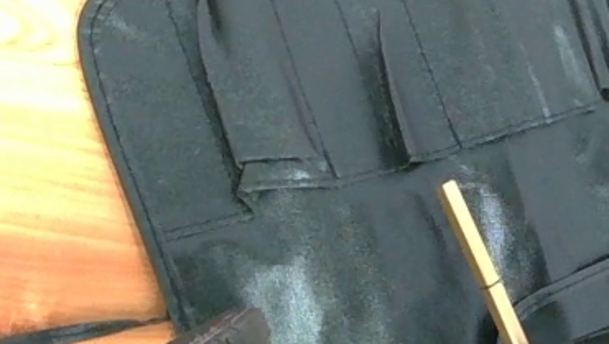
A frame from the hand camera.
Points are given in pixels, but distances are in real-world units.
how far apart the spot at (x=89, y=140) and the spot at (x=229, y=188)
1.7 in
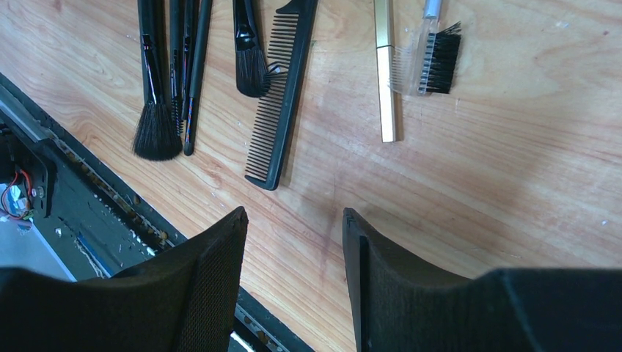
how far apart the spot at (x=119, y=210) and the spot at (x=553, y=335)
13.0 in
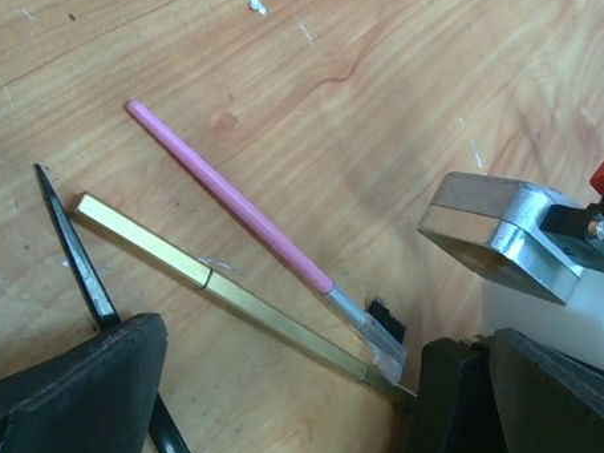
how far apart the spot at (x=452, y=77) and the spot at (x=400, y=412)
6.0 in
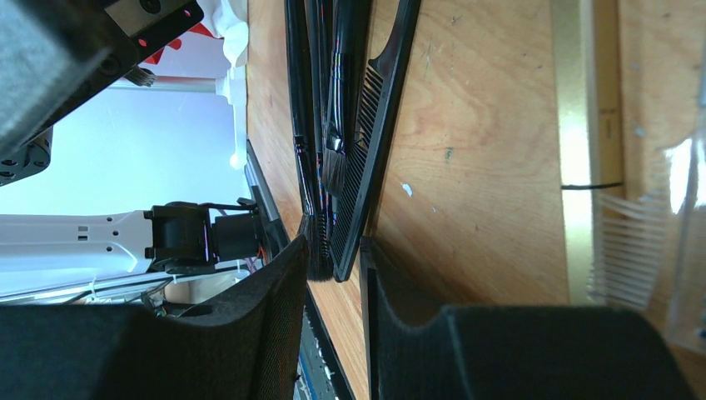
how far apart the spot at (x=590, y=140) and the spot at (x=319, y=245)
6.2 in
